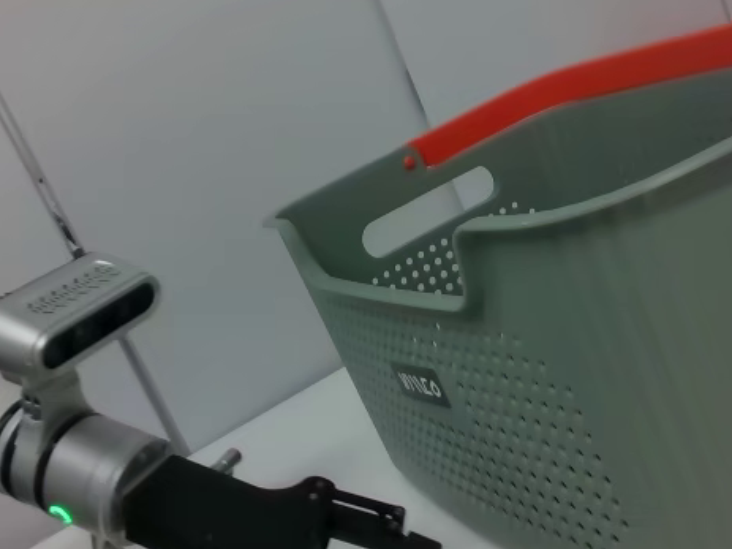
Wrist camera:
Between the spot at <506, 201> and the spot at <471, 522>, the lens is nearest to the spot at <471, 522>.
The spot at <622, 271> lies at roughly 0.33 m from the camera.
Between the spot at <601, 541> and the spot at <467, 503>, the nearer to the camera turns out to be the spot at <601, 541>.
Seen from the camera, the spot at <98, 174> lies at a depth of 0.84 m.
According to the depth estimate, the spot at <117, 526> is 0.48 m from the camera.
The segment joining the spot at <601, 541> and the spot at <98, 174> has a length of 0.58 m.
